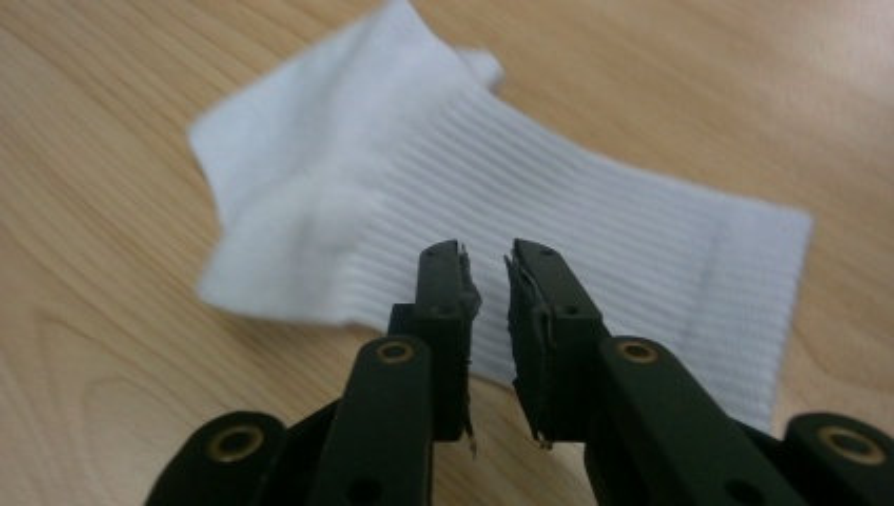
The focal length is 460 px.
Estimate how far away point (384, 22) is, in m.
0.15
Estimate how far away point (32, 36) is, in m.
0.18
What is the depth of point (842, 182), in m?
0.13
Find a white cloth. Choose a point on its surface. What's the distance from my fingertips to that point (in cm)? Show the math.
Where the fingertips would meet: at (482, 279), depth ≈ 11.2 cm
White cloth: at (370, 161), depth ≈ 13.9 cm
Ahead = object depth − fingertip depth = 13.9 − 11.2 = 2.7 cm
Right of the fingertips ≈ -3.2 cm
Down from the fingertips ≈ -3.4 cm
Total distance = √(ahead² + right² + down²) = √(2.7² + (-3.2)² + (-3.4)²) = 5.4 cm
